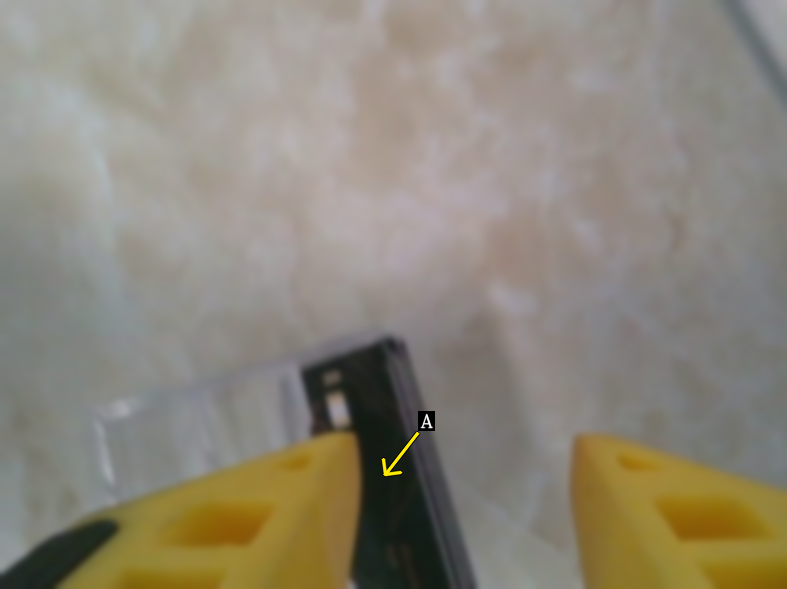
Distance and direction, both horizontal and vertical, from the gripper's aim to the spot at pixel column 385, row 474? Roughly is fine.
27 millimetres to the left and 80 millimetres down, then it's aligned.
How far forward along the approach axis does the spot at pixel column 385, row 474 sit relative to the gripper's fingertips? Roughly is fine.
71 millimetres more.
